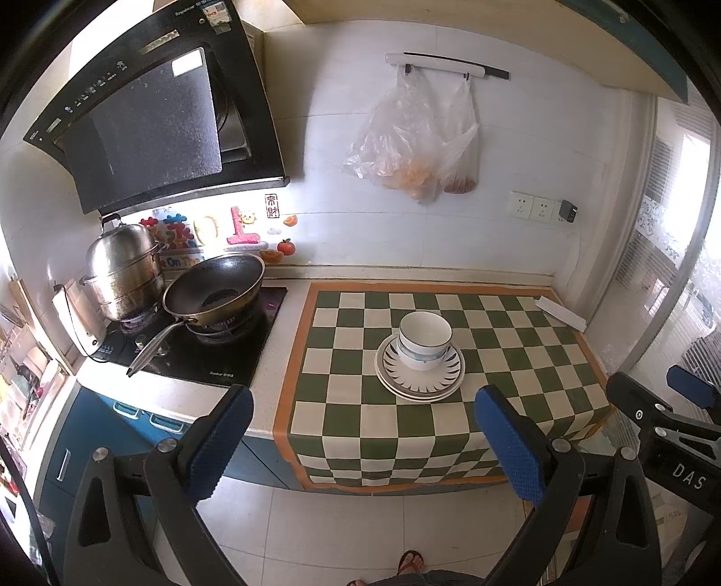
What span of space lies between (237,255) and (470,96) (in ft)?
2.690

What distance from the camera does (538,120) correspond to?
55.8 cm

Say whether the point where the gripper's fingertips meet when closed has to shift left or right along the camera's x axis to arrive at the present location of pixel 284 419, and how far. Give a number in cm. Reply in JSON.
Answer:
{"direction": "left", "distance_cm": 16.5}

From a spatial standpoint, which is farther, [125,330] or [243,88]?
[125,330]

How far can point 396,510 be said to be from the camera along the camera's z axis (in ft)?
3.179

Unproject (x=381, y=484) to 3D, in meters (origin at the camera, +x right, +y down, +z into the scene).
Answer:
(0.051, 0.508, 0.668)

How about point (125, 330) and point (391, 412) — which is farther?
point (125, 330)

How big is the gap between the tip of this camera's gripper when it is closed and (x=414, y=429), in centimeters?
45.8

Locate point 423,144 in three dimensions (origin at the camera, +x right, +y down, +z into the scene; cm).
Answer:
(14.3, -37.7, 56.2)

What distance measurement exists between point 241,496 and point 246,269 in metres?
1.048

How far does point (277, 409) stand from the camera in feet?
1.816

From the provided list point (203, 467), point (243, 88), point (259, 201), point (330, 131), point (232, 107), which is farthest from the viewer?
point (259, 201)

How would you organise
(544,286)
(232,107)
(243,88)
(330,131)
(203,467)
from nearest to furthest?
(203,467) → (243,88) → (232,107) → (330,131) → (544,286)

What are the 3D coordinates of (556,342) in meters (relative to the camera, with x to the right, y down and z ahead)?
(0.595, 0.113, 0.696)

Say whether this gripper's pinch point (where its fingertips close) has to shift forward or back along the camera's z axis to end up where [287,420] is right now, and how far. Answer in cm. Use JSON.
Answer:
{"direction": "forward", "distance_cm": 40.2}

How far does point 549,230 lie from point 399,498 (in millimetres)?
1251

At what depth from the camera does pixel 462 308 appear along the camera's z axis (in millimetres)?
823

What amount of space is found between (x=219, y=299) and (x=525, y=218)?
1013 mm

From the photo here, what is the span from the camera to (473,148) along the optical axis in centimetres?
61.2

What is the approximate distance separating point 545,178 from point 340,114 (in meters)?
0.653

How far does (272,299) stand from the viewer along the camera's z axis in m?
0.852

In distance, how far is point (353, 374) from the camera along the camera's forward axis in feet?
2.072

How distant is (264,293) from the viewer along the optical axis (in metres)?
0.875

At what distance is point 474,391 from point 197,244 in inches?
39.83

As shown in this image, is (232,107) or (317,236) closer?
(232,107)

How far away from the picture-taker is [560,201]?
0.715 meters

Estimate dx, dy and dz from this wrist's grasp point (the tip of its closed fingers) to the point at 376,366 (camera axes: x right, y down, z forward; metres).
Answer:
(0.029, 0.101, 0.472)
